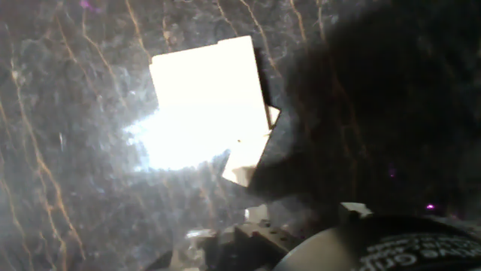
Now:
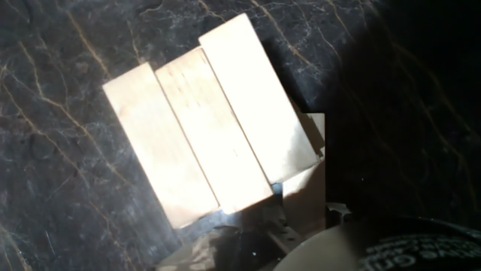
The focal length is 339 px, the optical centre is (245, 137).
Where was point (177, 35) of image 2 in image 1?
[197, 25]
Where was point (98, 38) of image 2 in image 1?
[139, 7]
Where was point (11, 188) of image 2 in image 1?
[40, 94]
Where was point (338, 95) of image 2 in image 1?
[291, 100]
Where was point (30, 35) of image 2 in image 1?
out of view
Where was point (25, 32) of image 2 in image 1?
out of view
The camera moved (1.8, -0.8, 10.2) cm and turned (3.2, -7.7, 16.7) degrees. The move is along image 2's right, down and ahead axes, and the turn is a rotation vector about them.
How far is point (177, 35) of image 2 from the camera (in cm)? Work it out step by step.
Same point in image 1: (197, 25)
Lens distortion: small
With the camera's turn undone = (197, 25) rotated by (-3.2, 7.7, -16.7) degrees = (216, 58)
Disparity in x = 216 - 177 = 39 px
Pixels from centre = 216 - 245 = -29 px
Depth = (focal length * move right - pixels from centre * move ahead) / disparity = (339 * 1.8 - (-29) * 10.2) / 39 = (610.2 - (-295.8)) / 39 = 906 / 39 = 23.2 cm
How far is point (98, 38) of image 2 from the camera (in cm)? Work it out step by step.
Same point in image 1: (139, 7)
Lens distortion: small
With the camera's turn undone = (139, 7) rotated by (-3.2, 7.7, -16.7) degrees = (160, 60)
Disparity in x = 160 - 98 = 62 px
Pixels from centre = 160 - 245 = -85 px
Depth = (focal length * move right - pixels from centre * move ahead) / disparity = (339 * 1.8 - (-85) * 10.2) / 62 = (610.2 - (-867)) / 62 = 1477.2 / 62 = 23.8 cm
